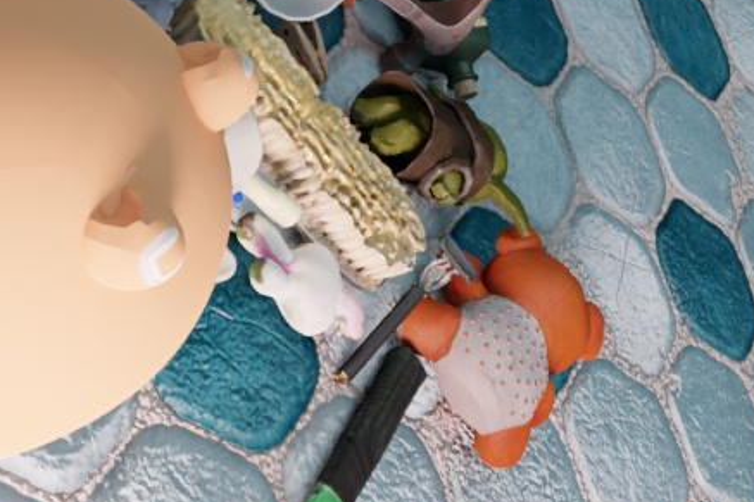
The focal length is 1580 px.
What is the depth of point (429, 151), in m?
1.240
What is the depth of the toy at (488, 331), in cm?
125.0
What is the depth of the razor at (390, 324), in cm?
117.6
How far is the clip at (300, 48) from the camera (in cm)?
126.9
